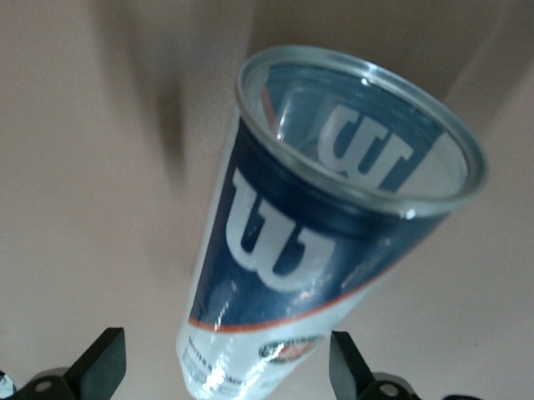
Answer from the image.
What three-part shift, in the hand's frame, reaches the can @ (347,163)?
I'd say 0.047 meters to the right, 0.086 meters up and 0.026 meters back.
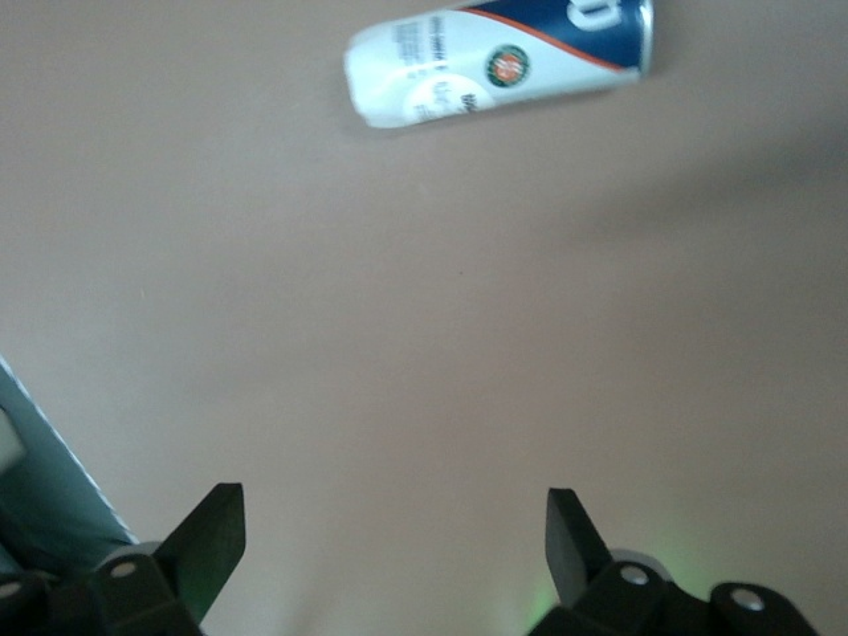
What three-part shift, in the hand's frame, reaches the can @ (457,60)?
I'd say 0.030 meters to the right, 0.227 meters up and 0.210 meters forward.
